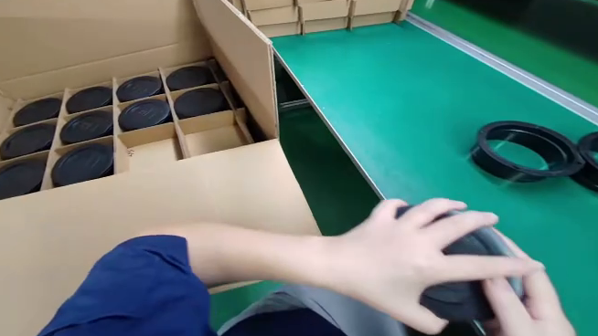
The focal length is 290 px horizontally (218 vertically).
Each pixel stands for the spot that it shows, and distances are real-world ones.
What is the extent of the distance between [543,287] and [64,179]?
659mm

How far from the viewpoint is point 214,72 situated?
68.3cm

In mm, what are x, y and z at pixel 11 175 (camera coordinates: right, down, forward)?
(-562, 27, 512)

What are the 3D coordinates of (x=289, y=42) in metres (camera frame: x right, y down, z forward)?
(-0.018, -0.460, 0.740)

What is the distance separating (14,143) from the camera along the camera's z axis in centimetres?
55.4

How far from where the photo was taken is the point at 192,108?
63.5 centimetres

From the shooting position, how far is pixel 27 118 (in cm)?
62.0

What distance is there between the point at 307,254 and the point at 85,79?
2.585ft

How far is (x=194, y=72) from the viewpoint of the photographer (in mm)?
687

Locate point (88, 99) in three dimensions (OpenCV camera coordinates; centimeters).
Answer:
(-53.8, -22.0, 64.3)

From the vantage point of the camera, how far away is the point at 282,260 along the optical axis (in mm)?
308

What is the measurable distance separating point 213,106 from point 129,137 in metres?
0.21

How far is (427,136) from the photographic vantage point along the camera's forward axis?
56.6 cm

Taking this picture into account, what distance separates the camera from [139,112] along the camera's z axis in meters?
0.61

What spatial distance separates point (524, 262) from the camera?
318 mm

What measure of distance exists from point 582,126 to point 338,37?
21.37 inches
